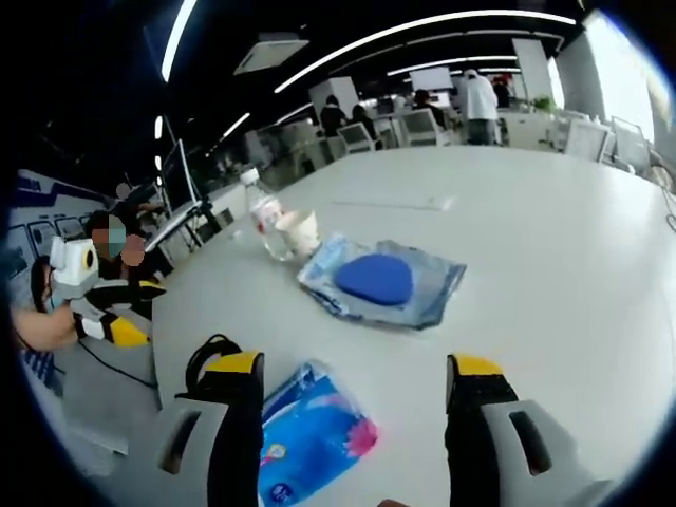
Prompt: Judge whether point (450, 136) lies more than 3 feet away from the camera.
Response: yep

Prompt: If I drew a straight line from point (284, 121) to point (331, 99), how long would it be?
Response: 6.8 feet

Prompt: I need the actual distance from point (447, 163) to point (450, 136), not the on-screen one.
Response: 7.3 feet

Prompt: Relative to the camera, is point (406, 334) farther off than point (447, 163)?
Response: nope

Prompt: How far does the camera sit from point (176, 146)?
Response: 1.7 feet

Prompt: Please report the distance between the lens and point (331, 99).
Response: 10.0 feet

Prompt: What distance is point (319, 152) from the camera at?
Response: 13.6 feet

